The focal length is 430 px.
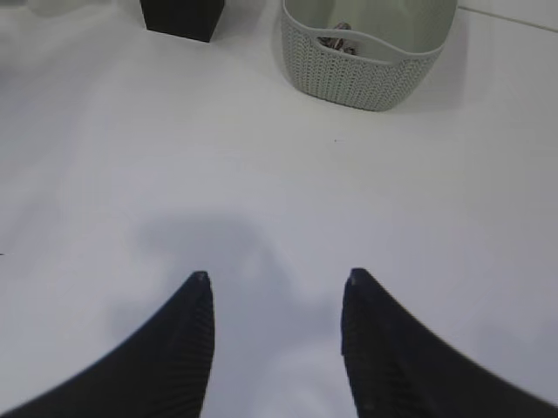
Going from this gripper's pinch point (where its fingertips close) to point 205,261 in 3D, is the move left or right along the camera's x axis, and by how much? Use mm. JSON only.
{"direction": "left", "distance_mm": 60}

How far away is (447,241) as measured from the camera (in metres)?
0.371

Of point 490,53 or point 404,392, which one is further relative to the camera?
point 490,53

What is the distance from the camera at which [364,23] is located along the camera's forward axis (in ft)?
1.644

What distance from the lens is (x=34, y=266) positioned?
338 mm

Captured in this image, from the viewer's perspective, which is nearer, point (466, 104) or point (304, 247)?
point (304, 247)

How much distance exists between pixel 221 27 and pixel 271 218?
0.244 m

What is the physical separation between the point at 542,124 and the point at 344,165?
0.216 meters

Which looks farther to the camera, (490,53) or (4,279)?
(490,53)

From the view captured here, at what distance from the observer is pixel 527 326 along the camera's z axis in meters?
0.339

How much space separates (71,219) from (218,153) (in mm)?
136

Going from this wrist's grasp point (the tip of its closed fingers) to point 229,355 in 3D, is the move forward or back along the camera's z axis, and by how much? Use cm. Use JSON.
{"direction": "forward", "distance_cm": 19.4}

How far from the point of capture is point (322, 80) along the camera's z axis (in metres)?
0.408

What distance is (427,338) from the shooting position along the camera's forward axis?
0.083 meters

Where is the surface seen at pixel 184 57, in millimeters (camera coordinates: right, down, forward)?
(-102, -144, 459)

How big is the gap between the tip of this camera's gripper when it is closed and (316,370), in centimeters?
22.1

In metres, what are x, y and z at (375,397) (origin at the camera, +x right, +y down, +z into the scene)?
(0.020, 0.043, 0.091)

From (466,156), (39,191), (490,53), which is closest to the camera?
(39,191)

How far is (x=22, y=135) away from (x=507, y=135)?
46.7 cm

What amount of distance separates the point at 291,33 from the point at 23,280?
0.971 ft

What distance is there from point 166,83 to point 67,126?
10.3cm

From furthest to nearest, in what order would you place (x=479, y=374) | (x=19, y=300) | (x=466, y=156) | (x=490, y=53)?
1. (x=490, y=53)
2. (x=466, y=156)
3. (x=19, y=300)
4. (x=479, y=374)

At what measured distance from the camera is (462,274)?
0.357 metres

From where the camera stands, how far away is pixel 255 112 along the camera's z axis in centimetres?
42.8

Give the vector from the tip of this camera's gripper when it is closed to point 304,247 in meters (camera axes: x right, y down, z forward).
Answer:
(0.022, 0.022, 0.239)

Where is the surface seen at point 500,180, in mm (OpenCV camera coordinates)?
(206, -11, 406)

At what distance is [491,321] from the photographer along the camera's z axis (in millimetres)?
339
